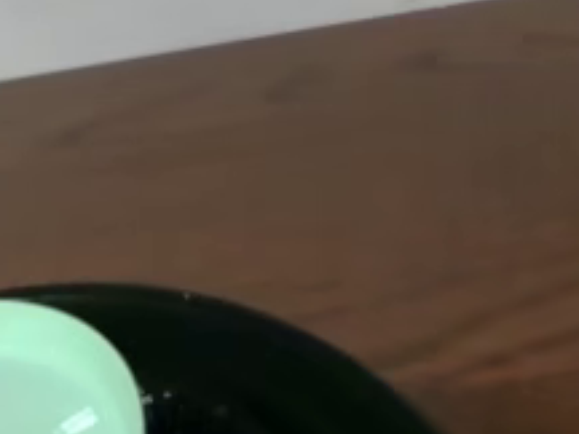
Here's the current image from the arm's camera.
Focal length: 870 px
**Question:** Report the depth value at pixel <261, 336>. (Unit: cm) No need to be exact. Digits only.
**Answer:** 34

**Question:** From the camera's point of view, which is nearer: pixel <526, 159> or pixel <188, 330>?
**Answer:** pixel <188, 330>

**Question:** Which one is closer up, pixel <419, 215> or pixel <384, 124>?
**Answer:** pixel <419, 215>

